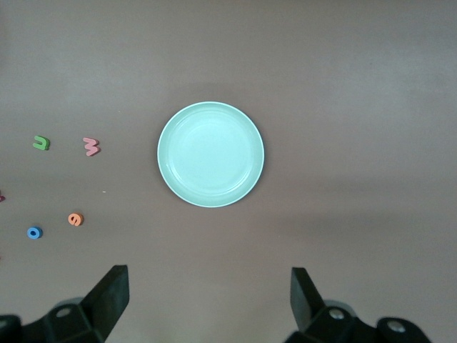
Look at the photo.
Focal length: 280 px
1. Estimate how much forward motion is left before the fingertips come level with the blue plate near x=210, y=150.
14.9 in
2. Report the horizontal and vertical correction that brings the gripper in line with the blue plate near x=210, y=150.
0.9 in to the left, 2.3 in up
